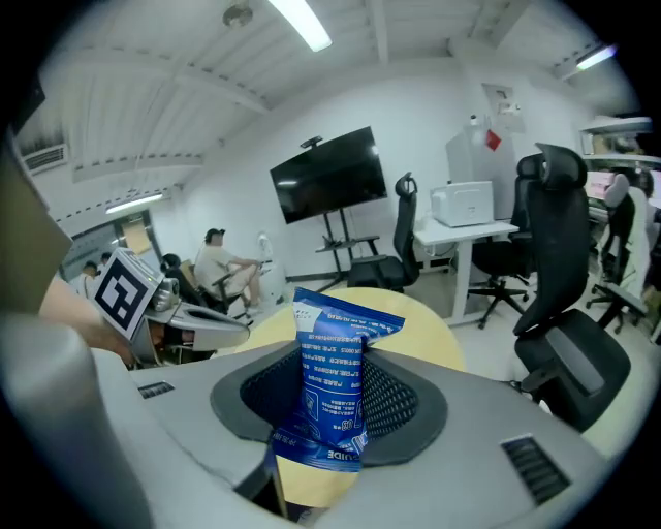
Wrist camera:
closer one? point <215, 298> / point <313, 265> -> It's point <215, 298>.
From the viewpoint of this shot, is point <332, 200> under 4.7 ft away? -> no
Where along the depth axis is point <205, 155>, counting from the camera? Roughly is fine. -> About 11 ft from the camera.
